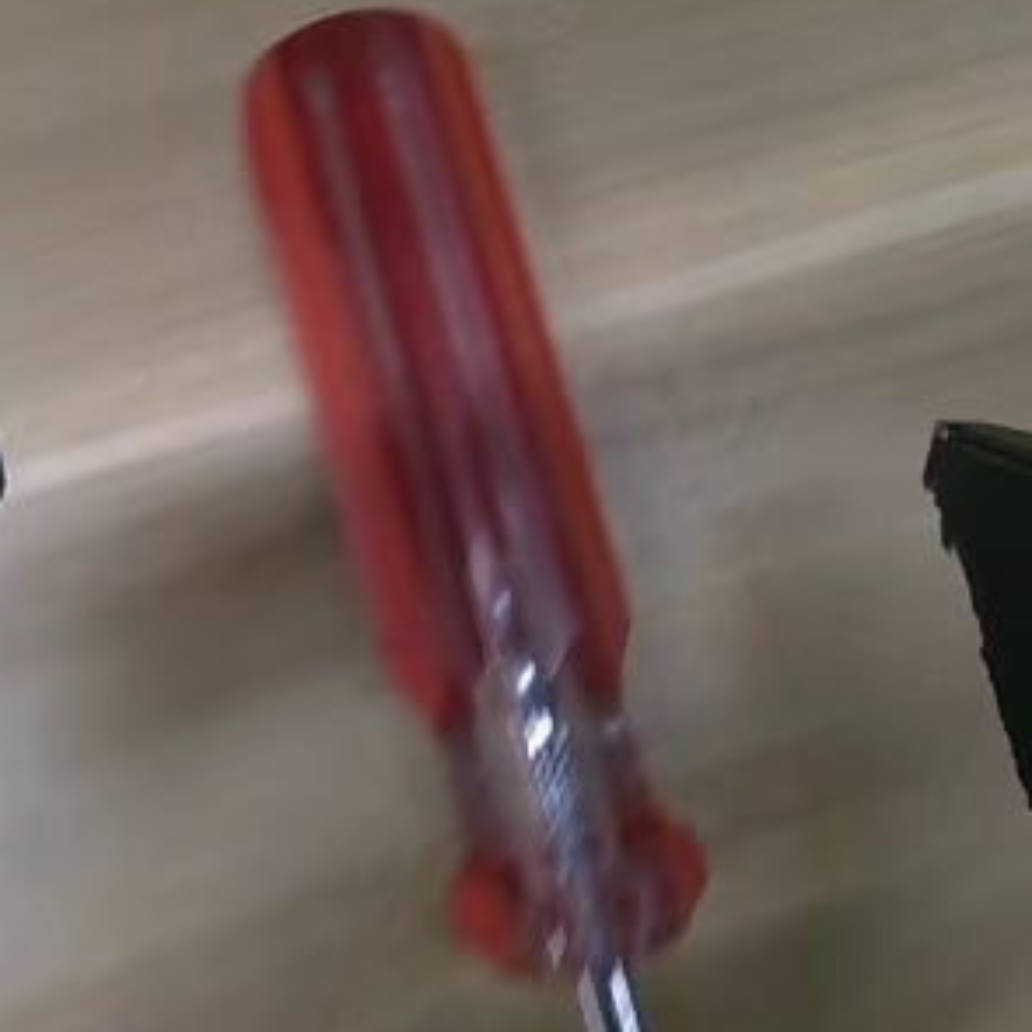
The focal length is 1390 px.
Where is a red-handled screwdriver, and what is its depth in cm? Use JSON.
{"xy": [442, 407], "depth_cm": 12.7}
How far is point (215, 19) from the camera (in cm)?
15.3
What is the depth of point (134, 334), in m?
0.143
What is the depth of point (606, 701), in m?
0.123
